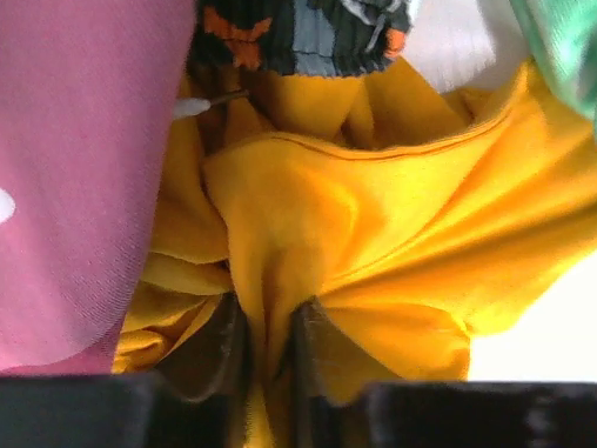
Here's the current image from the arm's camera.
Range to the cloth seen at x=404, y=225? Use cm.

Around 13.0 centimetres.

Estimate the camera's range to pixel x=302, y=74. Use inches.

Around 4.8 inches.

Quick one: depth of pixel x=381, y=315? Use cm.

Around 14.3 centimetres.

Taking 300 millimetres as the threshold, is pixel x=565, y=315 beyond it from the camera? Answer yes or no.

No.

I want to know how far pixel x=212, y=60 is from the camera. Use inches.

Around 4.4 inches.

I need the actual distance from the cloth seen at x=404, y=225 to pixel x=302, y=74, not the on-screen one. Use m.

Around 0.049 metres.

